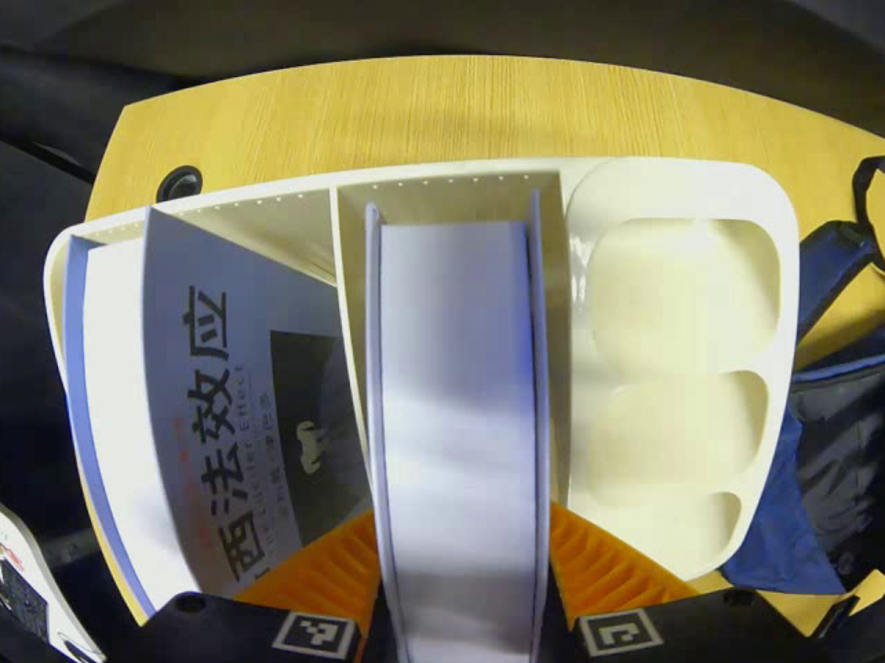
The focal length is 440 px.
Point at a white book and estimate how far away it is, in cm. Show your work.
Location: (458, 427)
Edge pixels: (368, 466), (549, 462)
Apparent size = sqrt((549 - 368)^2 + (466 - 462)^2) = 181 px
Physical size ≈ 4.2 cm
Distance from the camera = focal length * physical size / apparent size = 440 * 4.2 / 181 = 10.2 cm
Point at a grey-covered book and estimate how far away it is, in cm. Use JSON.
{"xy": [232, 401], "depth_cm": 11.5}
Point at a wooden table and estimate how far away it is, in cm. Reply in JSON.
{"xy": [465, 105], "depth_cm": 32.6}
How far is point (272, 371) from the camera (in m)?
0.143
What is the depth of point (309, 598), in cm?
7.9
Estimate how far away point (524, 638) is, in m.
0.089
